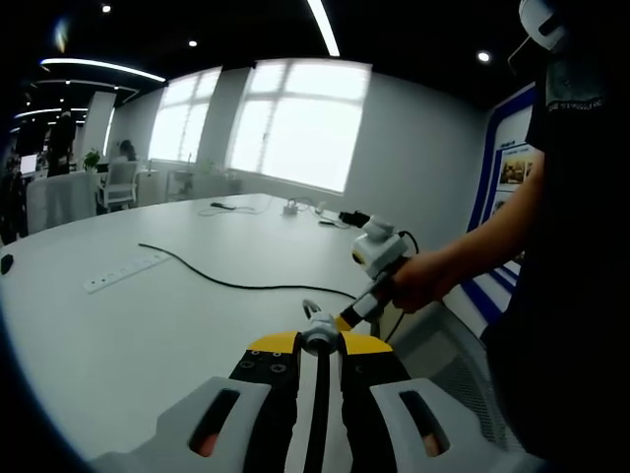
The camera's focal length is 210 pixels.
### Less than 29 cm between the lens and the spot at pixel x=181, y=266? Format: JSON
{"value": false}

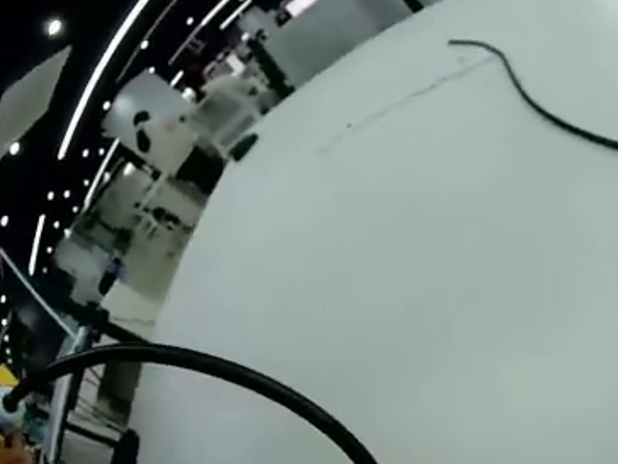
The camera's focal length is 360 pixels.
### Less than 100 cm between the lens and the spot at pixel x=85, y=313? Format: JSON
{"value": true}

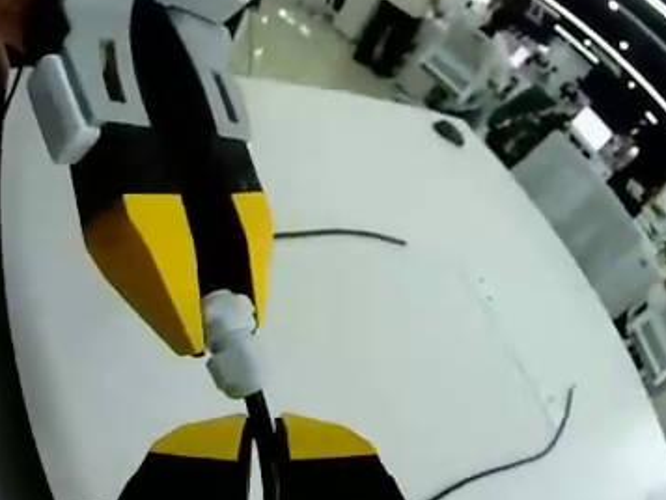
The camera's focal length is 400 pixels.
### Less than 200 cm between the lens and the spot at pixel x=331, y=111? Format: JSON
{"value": true}

